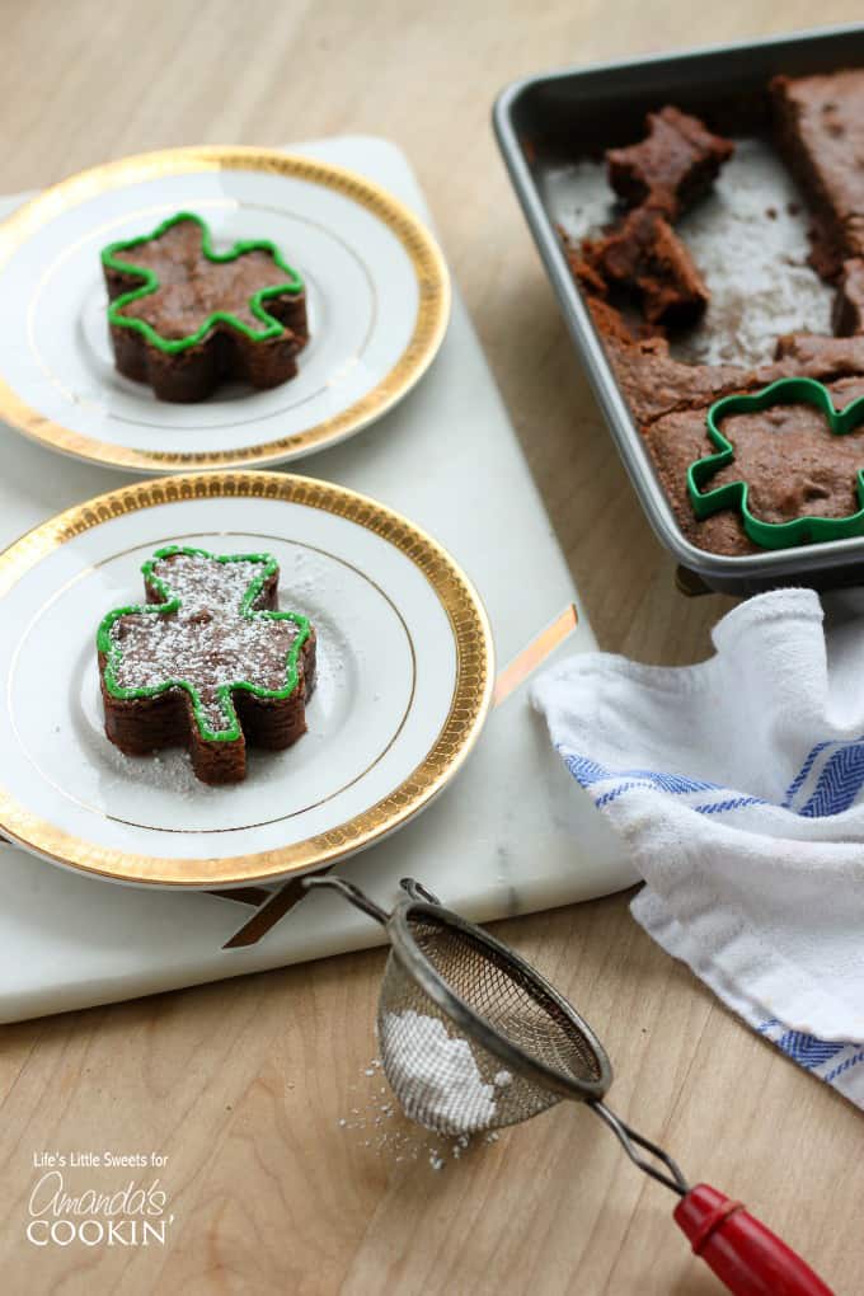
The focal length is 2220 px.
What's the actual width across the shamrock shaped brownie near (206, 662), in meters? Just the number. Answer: 0.070
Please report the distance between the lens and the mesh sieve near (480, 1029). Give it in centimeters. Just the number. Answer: 59.9
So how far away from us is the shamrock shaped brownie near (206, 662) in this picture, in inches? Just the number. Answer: 27.5
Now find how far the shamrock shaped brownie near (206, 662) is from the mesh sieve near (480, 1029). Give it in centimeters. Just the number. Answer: 16.3
